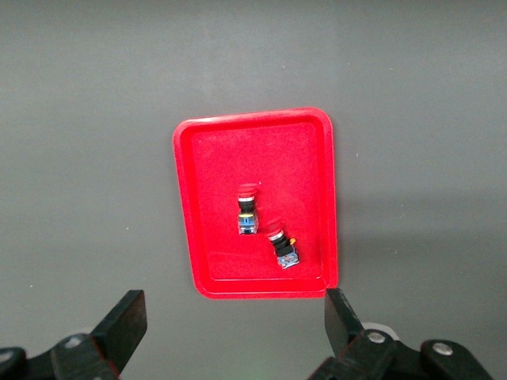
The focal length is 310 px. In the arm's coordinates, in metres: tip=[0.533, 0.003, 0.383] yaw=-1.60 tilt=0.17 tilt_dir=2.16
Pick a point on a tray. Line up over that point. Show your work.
Tray: pixel (186, 207)
Going straight down, the gripper lands at: (281, 187)
Error right in the image ≈ -0.171 m
Error up in the image ≈ -0.034 m
Image right, in the arm's axes = (cos(yaw), sin(yaw)) = (cos(-1.60), sin(-1.60)) = (-0.029, -1.000)
Image up, in the arm's axes = (-sin(yaw), cos(yaw)) = (1.000, -0.029)
Move = error right * image right + error up * image up = -0.171 * (-0.029, -1.000) + (-0.034) * (1.000, -0.029) = (-0.029, 0.172) m
Goal = tip + move = (0.533, 0.003) + (-0.029, 0.172) = (0.504, 0.175) m
Length of the move = sqrt((-0.029)^2 + 0.172^2) = 0.174 m
Lined up before moving (within 0.02 m)? 0.174 >= 0.02, so no
